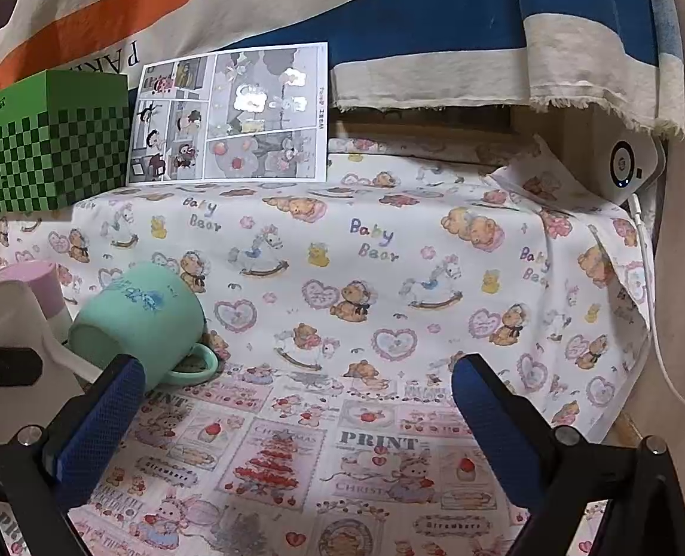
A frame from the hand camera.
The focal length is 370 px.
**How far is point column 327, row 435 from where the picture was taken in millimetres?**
From the viewpoint of this photo, point column 327, row 435 is 240 millimetres away.

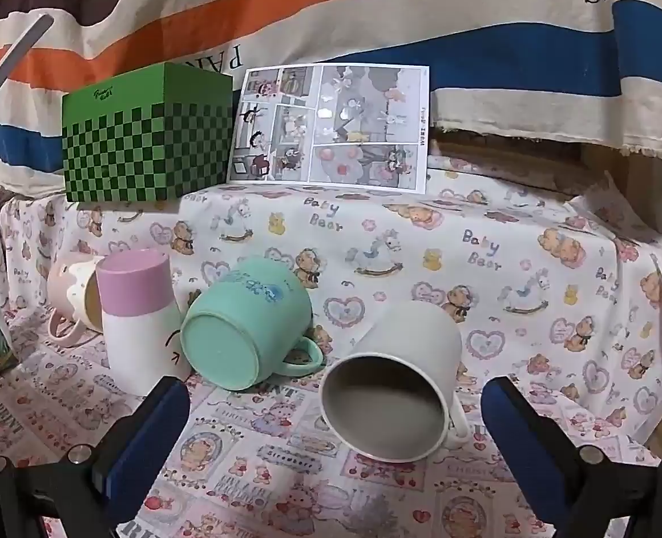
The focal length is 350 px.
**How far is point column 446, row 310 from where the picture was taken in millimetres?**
From the viewpoint of this photo, point column 446, row 310 is 287 millimetres away.

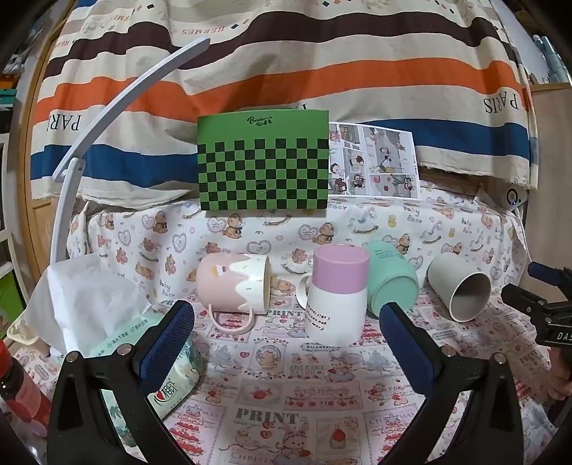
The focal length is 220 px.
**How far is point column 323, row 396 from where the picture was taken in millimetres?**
From the viewpoint of this photo, point column 323, row 396 is 164 millimetres away.

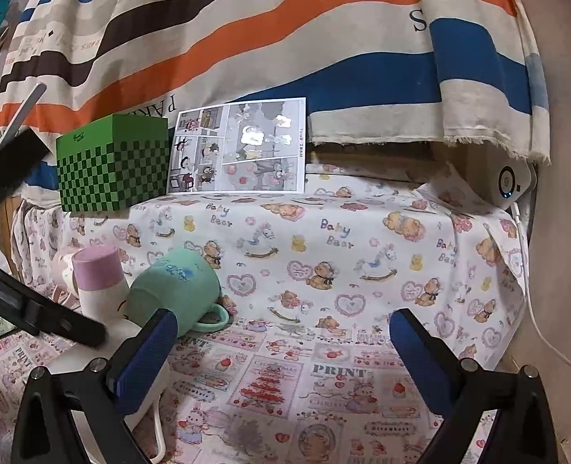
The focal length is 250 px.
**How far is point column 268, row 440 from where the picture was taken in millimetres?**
From the viewpoint of this photo, point column 268, row 440 is 144 millimetres away.

